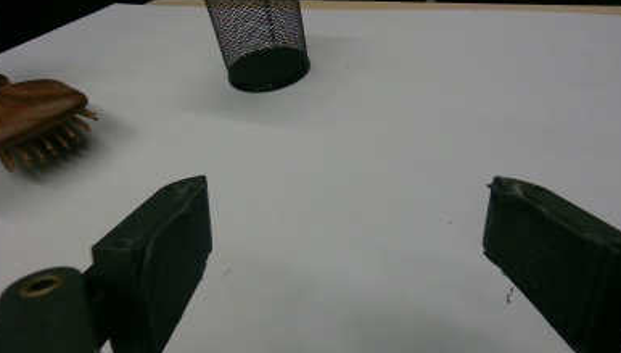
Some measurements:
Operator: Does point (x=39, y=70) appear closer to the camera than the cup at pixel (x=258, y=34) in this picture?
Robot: no
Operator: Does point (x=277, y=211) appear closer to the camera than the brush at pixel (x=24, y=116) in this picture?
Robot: yes
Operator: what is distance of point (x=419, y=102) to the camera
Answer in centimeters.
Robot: about 27.7 cm
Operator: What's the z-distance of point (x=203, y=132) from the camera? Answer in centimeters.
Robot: about 28.8 cm
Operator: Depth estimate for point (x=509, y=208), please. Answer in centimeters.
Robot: about 8.4 cm
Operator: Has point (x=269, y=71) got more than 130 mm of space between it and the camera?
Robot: yes
